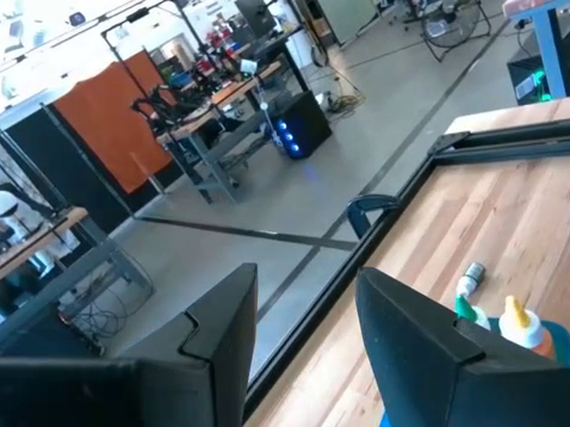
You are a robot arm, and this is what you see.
Question: how far do I still have to push forward to be even with the yellow-tipped bottle at x=521, y=327
Measure in centimeters. Leave out the unit.
Answer: 14.4

Question: My fingers vs the yellow-tipped bottle at x=521, y=327: how far apart, left to right? Measure in centimeters. Leave out the unit. Positive means right.
Answer: +17.0

Question: In the picture from the camera on the wrist, what's the up/down difference between the yellow-tipped bottle at x=521, y=327 and the gripper's direction line? Measure in centimeters. Leave out the unit. Use signs: + is down.
Answer: +11.8

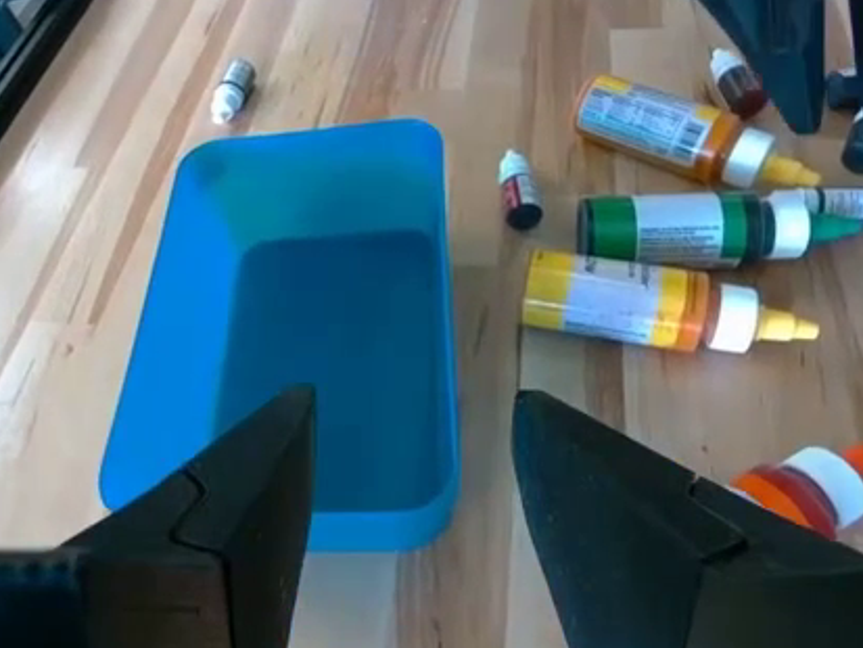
Question: how far do I still have to push forward to be even with the yellow bottle at x=669, y=130
Measure in centimeters. Leave out the unit.
Answer: 25.4

Question: My fingers vs the blue tub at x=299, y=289: how far apart, left to right? Measure in centimeters. Leave out the unit. Positive means right.
Answer: -4.5

Question: In the picture from the camera on the wrist, what's the up/down difference between the yellow bottle at x=669, y=130 and the gripper's direction line? Measure in centimeters. Leave out the unit. Use signs: + is down.
Answer: -2.2

